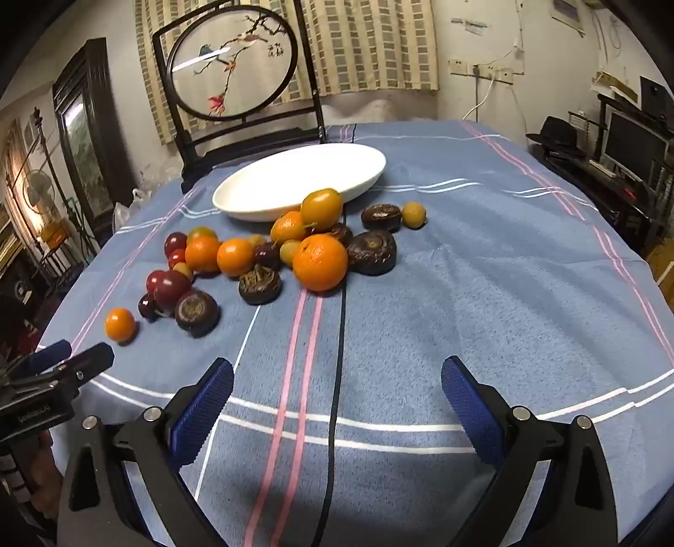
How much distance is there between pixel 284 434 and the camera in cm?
12.7

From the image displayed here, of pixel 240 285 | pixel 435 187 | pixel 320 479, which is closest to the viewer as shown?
pixel 320 479

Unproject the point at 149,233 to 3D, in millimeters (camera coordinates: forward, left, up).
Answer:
(368, 337, 94)

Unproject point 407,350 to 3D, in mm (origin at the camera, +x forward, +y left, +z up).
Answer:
(156, -44, -41)

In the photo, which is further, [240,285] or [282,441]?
[240,285]

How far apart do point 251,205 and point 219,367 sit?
0.30 m

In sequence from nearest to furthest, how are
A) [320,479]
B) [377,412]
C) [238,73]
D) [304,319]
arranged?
1. [320,479]
2. [377,412]
3. [304,319]
4. [238,73]

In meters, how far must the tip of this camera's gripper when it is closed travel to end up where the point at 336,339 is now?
0.04

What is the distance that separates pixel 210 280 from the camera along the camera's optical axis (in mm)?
243

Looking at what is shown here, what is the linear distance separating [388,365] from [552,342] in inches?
4.65

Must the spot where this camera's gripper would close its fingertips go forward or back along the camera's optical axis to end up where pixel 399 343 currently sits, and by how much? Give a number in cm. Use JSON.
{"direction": "forward", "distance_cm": 3.2}

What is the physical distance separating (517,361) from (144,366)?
0.29 meters

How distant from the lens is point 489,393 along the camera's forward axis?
7.6 centimetres

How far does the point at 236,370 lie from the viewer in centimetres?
16.1

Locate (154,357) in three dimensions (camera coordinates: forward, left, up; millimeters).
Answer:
(180, 162, -63)

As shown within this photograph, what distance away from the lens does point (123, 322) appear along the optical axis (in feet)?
0.62

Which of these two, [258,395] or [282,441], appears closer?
[282,441]

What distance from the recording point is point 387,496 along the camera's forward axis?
93 millimetres

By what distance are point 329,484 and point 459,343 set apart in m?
0.12

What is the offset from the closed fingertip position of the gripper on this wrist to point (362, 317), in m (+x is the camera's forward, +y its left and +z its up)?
(0.054, -0.016, 0.015)

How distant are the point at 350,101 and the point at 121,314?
3.887ft

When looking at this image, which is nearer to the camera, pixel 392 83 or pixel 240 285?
pixel 240 285

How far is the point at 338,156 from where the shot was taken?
0.41 metres

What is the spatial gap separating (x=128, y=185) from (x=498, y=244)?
6.093 ft

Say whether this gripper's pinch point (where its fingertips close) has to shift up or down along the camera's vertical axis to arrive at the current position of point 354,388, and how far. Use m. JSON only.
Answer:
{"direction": "down", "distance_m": 0.023}

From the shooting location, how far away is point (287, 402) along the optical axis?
14.2 centimetres

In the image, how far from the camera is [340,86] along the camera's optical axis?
848mm
